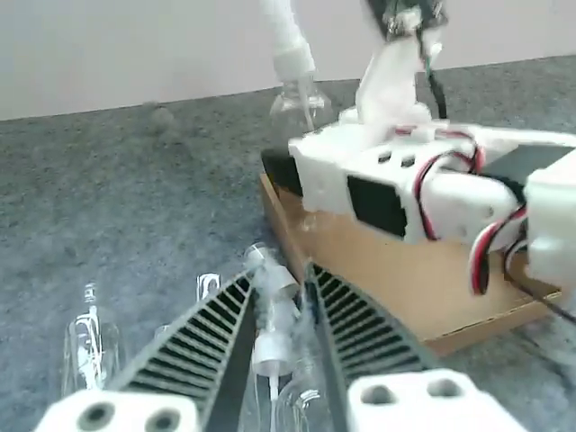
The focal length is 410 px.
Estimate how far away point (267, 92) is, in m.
0.445
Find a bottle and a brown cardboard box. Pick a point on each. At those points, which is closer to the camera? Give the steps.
Bottle: at (94, 355), depth ≈ 24.2 cm
Brown cardboard box: at (418, 281), depth ≈ 27.4 cm
Compare the depths: 24.2 < 27.4
Closer: bottle
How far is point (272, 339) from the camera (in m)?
0.233
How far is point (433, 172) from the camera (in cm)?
16.1
